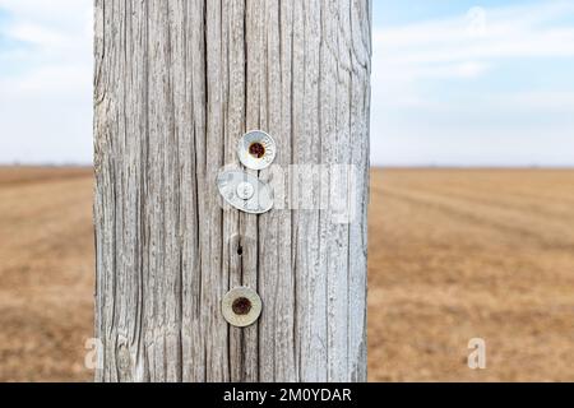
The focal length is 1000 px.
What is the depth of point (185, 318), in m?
0.847
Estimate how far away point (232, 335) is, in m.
0.850
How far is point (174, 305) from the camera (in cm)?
84.9
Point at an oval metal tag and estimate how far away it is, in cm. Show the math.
Location: (245, 191)
Edges: (217, 177), (272, 207)
Size in pixels = √((272 - 217)² + (207 - 177)²) = 63 px
Physical size ≈ 5.2 cm
Depth = focal length · physical size / size in pixels = 1000 · 5.2 / 63 = 82.5 cm
